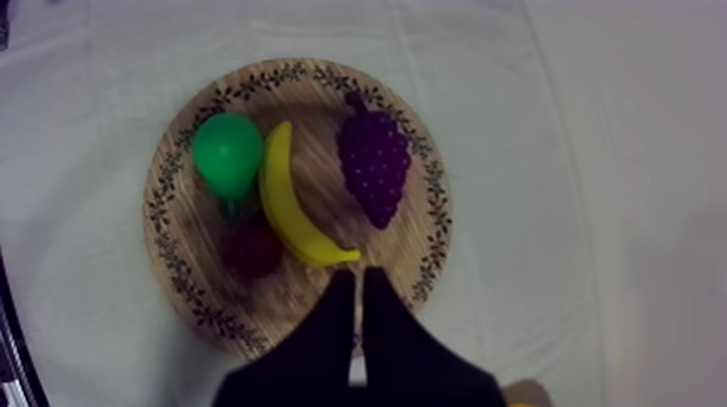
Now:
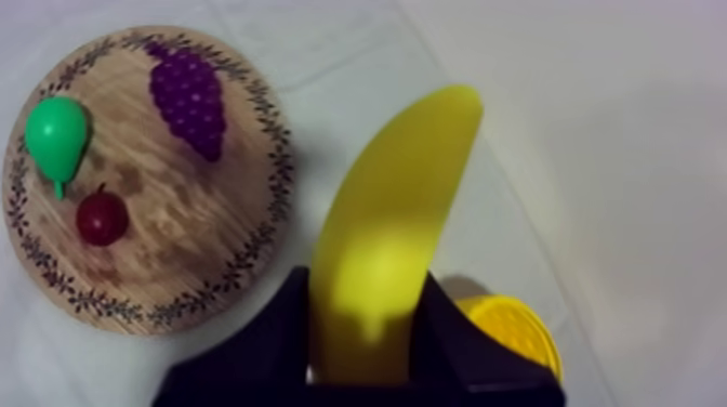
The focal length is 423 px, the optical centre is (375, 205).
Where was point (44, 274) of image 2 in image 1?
[173, 278]
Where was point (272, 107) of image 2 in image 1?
[442, 193]
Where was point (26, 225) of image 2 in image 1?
[166, 223]
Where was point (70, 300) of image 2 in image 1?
[194, 312]
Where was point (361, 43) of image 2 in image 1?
[529, 151]
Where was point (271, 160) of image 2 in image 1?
[428, 243]
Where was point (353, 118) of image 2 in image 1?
[503, 221]
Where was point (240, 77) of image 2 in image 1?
[422, 152]
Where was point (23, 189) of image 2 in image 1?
[172, 186]
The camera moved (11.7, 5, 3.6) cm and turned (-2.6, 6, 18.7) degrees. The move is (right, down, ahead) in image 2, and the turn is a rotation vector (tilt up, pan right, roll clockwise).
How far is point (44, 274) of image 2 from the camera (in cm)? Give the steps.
Same point in image 1: (173, 278)
Lens distortion: too large to triangulate
Estimated depth ≈ 30.1 cm
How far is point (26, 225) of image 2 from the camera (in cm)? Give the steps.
Same point in image 1: (166, 223)
Lens distortion: too large to triangulate
Estimated depth ≈ 29.9 cm
